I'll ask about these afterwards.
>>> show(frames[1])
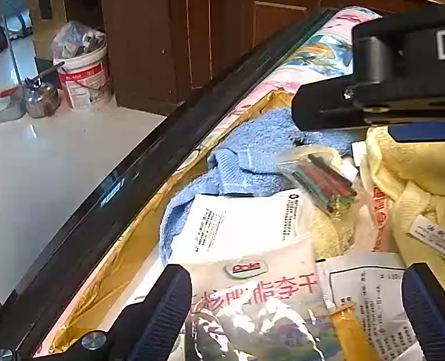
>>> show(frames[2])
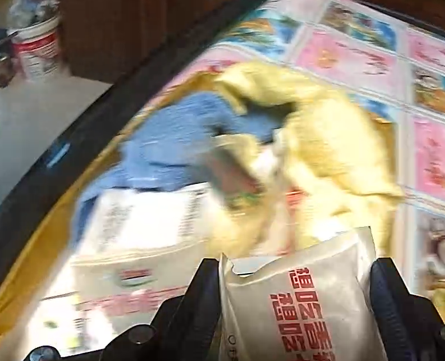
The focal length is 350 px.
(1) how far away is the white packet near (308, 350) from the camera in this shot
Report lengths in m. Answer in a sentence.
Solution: The scene depth at the white packet near (308, 350) is 0.100 m.
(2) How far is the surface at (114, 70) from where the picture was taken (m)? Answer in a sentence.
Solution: From the viewpoint of this photo, the surface at (114, 70) is 1.605 m away.
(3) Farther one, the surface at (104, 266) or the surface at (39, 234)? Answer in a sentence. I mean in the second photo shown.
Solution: Checking the surface at (104, 266) against the surface at (39, 234), the farther from the camera turns out to be the surface at (39, 234).
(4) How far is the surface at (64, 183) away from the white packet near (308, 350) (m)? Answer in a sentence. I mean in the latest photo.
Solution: The direct distance between the surface at (64, 183) and the white packet near (308, 350) works out to 0.233 m.
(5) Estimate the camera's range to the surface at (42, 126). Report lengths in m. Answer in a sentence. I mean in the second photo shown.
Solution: The camera sees the surface at (42, 126) at a depth of 1.461 m.
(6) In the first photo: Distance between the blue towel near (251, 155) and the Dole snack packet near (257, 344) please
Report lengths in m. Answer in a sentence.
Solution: The estimated distance from the Dole snack packet near (257, 344) to the blue towel near (251, 155) is 0.126 m.
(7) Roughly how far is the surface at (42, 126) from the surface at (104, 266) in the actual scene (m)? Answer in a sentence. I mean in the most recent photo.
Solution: The real-world distance between the surface at (42, 126) and the surface at (104, 266) is approximately 1.544 m.
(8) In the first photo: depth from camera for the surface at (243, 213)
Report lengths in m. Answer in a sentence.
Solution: Along the camera's viewing axis, the surface at (243, 213) is 0.203 m out.
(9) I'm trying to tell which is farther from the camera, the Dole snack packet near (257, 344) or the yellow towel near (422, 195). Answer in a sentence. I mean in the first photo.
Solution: Comparing how far the Dole snack packet near (257, 344) and the yellow towel near (422, 195) are from the camera, the farther is the yellow towel.
